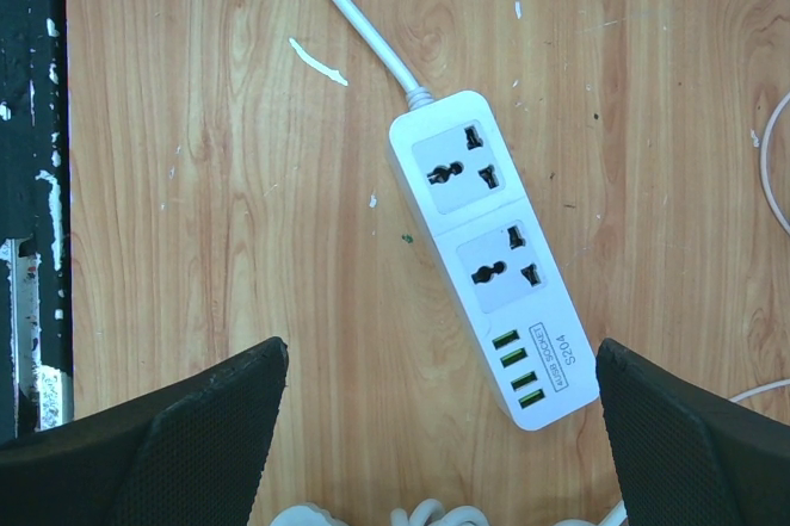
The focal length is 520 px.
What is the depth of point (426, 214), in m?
0.231
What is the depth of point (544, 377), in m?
0.243
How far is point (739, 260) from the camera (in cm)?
29.2
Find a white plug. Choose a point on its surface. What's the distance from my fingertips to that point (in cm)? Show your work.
Where the fingertips would meet: at (440, 351), depth ≈ 14.9 cm
White plug: at (449, 155), depth ≈ 23.1 cm
Forward = object depth - fingertip depth = 23.1 - 14.9 = 8.2 cm
Right of the fingertips ≈ 0.1 cm
Down from the fingertips ≈ -7.7 cm
Distance = √(forward² + right² + down²) = √(8.2² + 0.1² + (-7.7)²) = 11.2 cm
